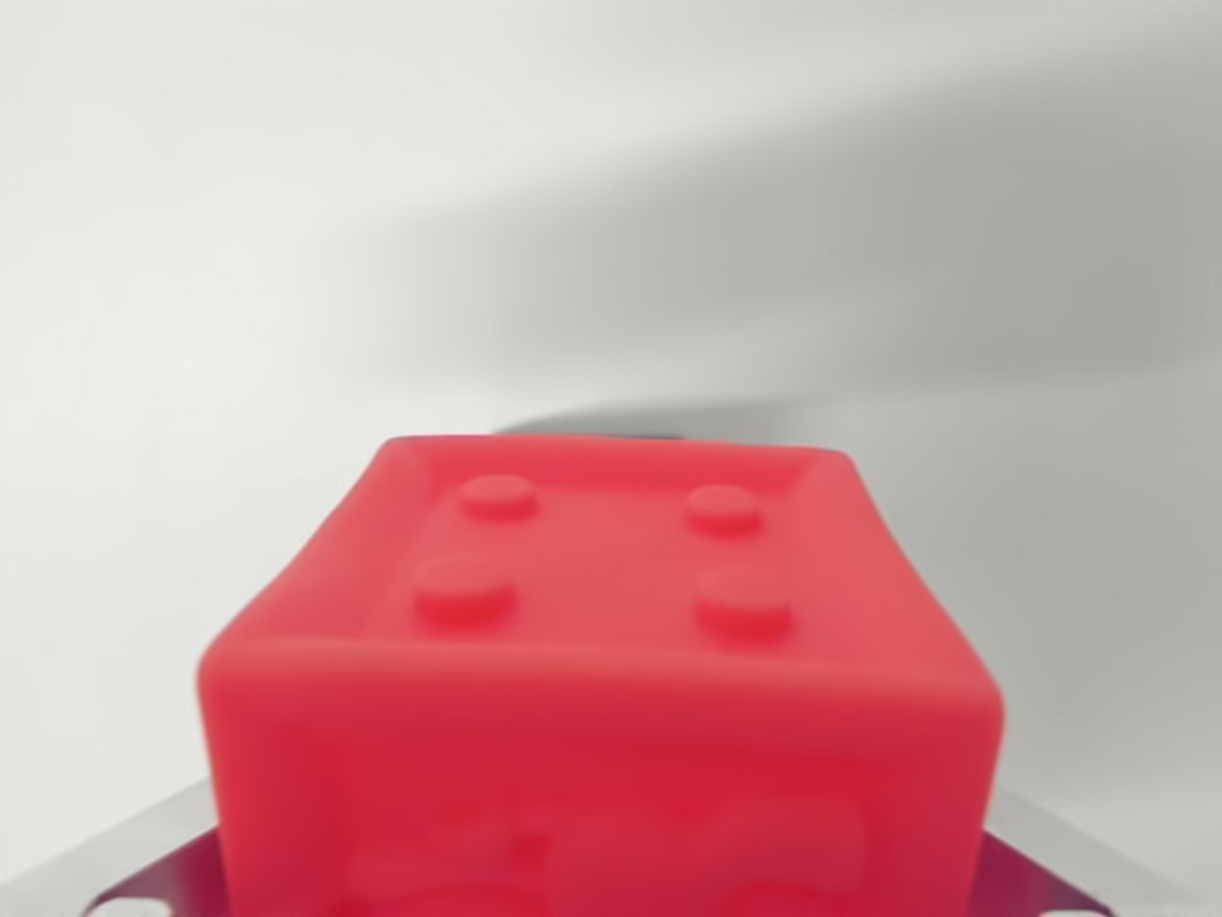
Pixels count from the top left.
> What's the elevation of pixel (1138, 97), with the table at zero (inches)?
Approximately 0 in.
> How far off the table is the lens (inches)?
Approximately 10 in.
